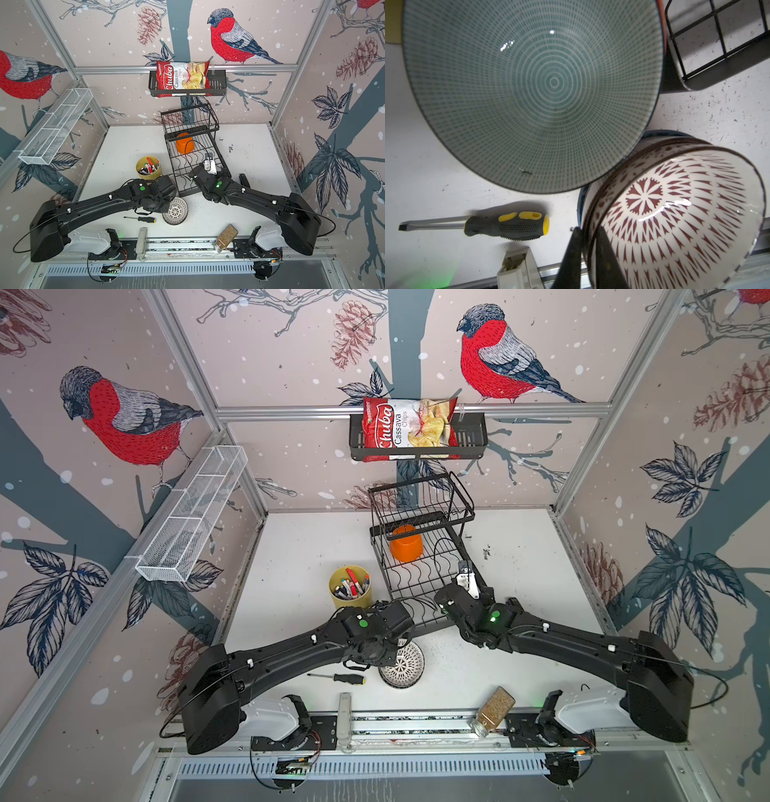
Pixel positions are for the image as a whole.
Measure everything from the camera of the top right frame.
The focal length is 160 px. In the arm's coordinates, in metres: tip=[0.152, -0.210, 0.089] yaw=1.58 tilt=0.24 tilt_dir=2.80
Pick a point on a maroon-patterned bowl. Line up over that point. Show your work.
Maroon-patterned bowl: pixel (670, 212)
Where the gripper would land: (586, 235)
Gap right in the image ≈ 0.081 m
Gap up in the image ≈ -0.023 m, after correcting for the viewing angle (in raw pixels, the point is above the landing spot)
Image right, in the arm's axes = (cos(yaw), sin(yaw)) = (cos(1.58), sin(1.58)) = (-0.009, 1.000)
Image up, in the arm's axes = (-sin(yaw), cos(yaw)) = (-1.000, -0.009)
Move = gap right × image right + gap up × image up = 0.081 × (-0.009, 1.000) + (-0.023) × (-1.000, -0.009) = (0.022, 0.081) m
Goal = tip + move = (0.152, -0.210) + (0.022, 0.081) = (0.174, -0.129) m
Length of the move = √(0.022² + 0.081²) = 0.084 m
Lined up before moving (within 0.02 m)? 0.084 ≥ 0.02, so no
